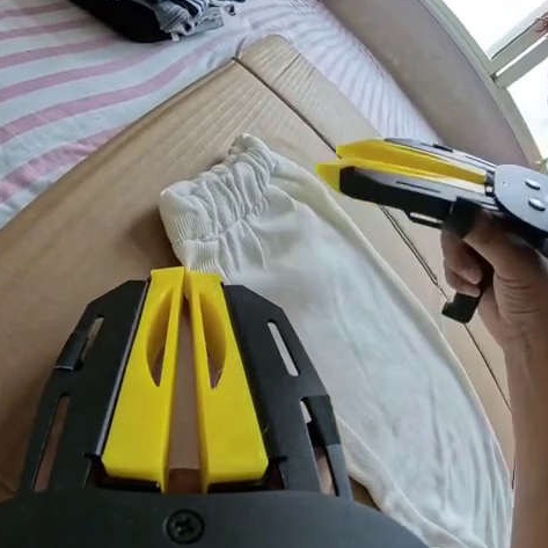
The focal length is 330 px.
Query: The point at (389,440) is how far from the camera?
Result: Its depth is about 12.1 inches.
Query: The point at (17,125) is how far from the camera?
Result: Its depth is about 6.4 inches.
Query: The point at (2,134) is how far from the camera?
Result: Its depth is about 6.0 inches.
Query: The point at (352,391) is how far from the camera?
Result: Its depth is about 11.4 inches.
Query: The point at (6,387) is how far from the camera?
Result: Its depth is about 4.3 inches.
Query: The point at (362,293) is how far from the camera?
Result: Its depth is about 13.7 inches.
